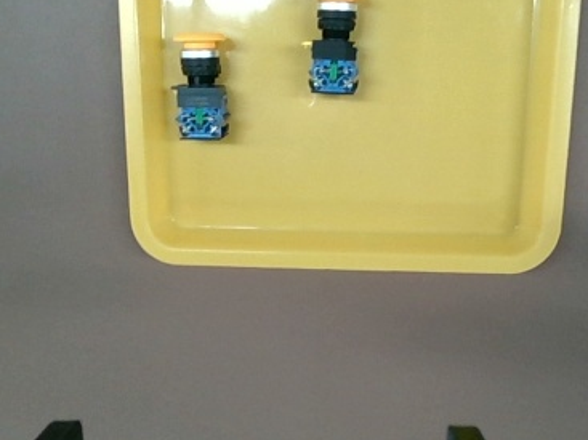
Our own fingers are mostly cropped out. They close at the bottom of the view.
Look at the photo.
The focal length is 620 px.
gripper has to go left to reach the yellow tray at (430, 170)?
no
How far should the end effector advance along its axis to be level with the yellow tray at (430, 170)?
34.0 centimetres
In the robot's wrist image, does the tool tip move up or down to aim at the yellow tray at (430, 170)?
up
